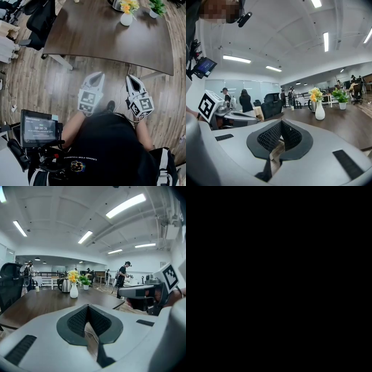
> Give the depth of the vase near 74,290 relative to the camera. (Unit: metres) No need to be exact.
0.6
> i need the depth for point 105,254
(Unit: metres) No need to be exact.
5.5
> Camera distance of point 129,251? (Unit: metres) No need to be exact.
3.7
> Find the real distance, not the image one, between point 42,298 and point 129,251. (Unit: metres) No need to be exact.
5.3
> Compare the depth of point 129,272 and point 42,298; which is closer to the camera?
point 42,298
> Quick one: depth of point 104,288? (Unit: metres) No need to be exact.
4.1
> Checking: how far is point 106,243 from my camera right now? (Unit: metres) No need to be exact.
3.7
